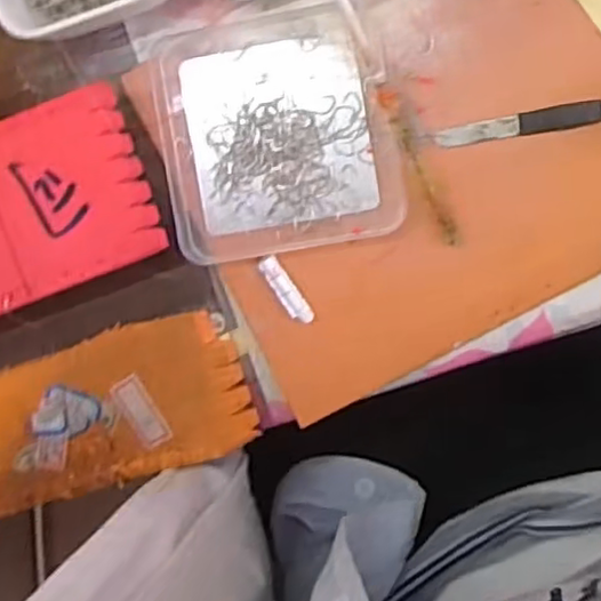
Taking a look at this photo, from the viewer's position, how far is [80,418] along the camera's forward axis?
15.18 inches

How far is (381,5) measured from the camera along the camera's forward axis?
31.6 cm

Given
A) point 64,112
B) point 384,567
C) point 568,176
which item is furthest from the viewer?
point 384,567

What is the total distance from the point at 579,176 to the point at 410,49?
9.6cm

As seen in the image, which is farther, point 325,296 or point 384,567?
point 384,567

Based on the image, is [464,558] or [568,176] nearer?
[568,176]

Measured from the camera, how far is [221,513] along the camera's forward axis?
1.232 ft

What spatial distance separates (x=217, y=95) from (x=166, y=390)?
13.9 centimetres

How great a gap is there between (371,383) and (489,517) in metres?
0.106

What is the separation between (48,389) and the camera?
0.388 meters

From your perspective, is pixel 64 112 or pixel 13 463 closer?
pixel 64 112

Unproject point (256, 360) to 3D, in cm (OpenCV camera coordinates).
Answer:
(-1.9, 2.6, 36.7)

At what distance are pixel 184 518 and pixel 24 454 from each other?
0.304 ft

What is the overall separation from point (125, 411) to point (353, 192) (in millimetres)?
148

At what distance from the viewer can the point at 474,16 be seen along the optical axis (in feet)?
1.005

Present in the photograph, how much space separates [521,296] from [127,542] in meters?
0.188

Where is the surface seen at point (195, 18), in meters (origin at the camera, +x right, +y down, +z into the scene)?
(-0.050, -0.134, 0.345)

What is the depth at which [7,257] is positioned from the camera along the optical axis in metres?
0.366

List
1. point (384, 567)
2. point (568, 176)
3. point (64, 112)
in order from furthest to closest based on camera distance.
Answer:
point (384, 567)
point (64, 112)
point (568, 176)

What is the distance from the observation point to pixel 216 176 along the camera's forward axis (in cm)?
35.2

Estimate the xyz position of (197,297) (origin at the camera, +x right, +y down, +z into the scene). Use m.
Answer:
(-0.047, -0.003, 0.370)

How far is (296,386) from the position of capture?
360mm

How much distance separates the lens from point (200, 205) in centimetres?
35.8
